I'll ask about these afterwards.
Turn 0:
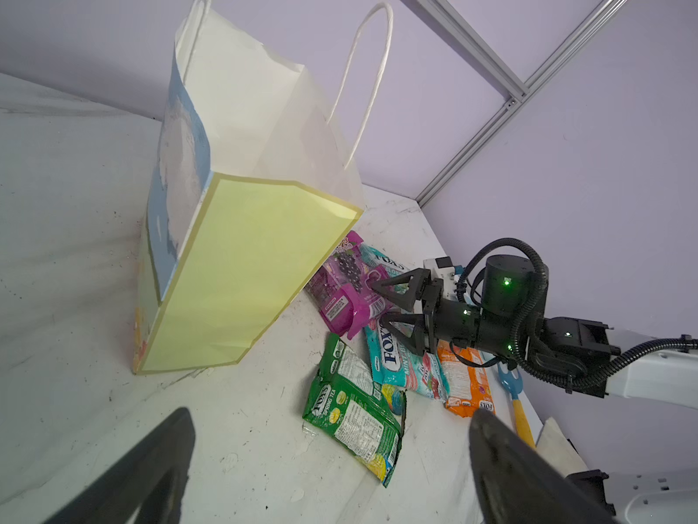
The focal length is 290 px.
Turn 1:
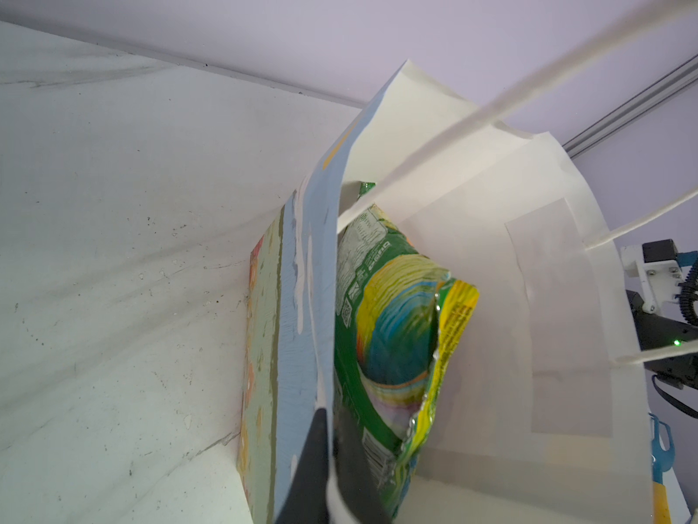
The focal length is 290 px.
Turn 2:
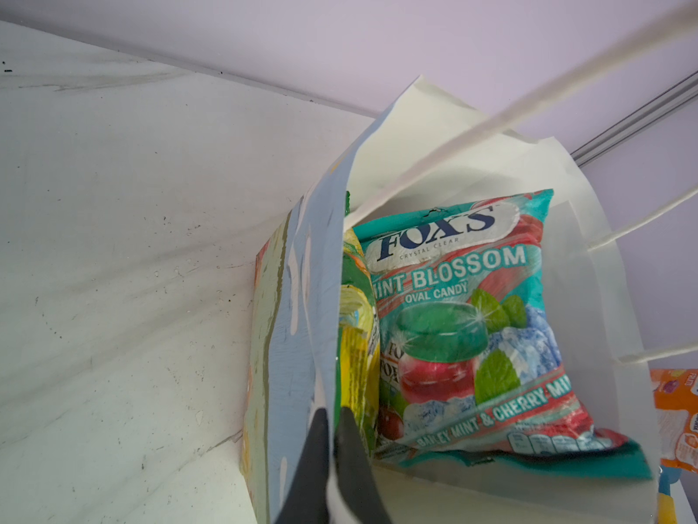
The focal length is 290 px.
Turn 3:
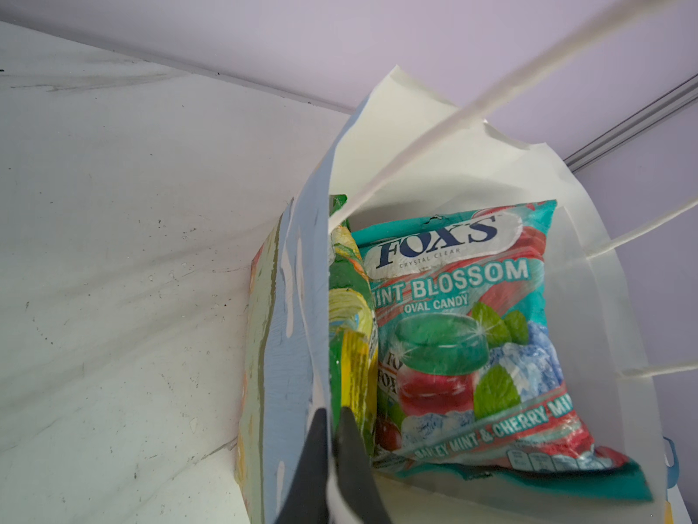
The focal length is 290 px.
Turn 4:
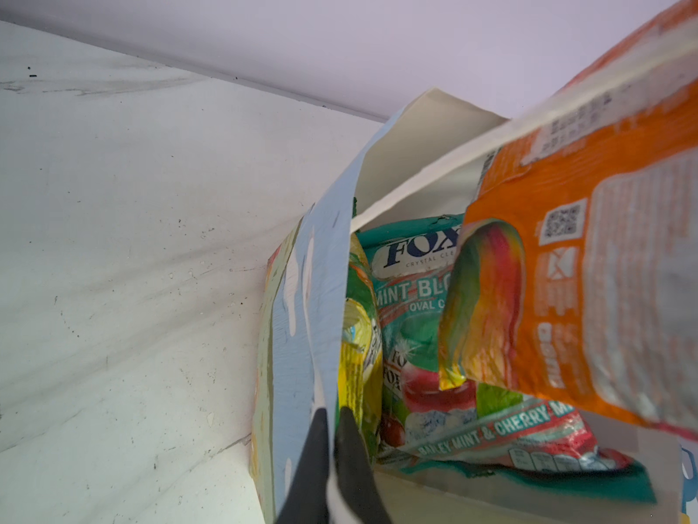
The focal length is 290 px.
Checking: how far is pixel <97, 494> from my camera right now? 23.8 cm
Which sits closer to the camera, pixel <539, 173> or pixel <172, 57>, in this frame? pixel <539, 173>
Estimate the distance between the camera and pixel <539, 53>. 46.6 cm
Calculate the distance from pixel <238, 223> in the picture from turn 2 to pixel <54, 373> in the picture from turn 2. 21.4 cm
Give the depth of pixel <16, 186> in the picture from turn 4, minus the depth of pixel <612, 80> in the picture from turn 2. -26.7 cm
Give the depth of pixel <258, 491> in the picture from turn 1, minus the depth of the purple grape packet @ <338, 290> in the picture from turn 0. -27.8 cm
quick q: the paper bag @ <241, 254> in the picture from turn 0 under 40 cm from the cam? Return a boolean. true
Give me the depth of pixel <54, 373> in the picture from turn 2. 24.6 cm
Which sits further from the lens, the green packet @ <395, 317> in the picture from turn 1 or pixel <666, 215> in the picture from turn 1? pixel <666, 215> in the picture from turn 1
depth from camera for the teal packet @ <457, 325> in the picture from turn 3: 15.6 cm
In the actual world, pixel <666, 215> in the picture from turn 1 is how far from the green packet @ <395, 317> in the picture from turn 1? 77.3 cm
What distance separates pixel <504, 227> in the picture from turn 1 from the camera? 21.5 cm
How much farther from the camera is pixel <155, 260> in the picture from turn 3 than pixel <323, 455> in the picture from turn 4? 23.1 cm
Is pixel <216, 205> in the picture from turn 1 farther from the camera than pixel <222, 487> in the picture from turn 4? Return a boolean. true
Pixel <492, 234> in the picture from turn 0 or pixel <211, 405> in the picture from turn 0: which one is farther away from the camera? pixel <492, 234> in the picture from turn 0
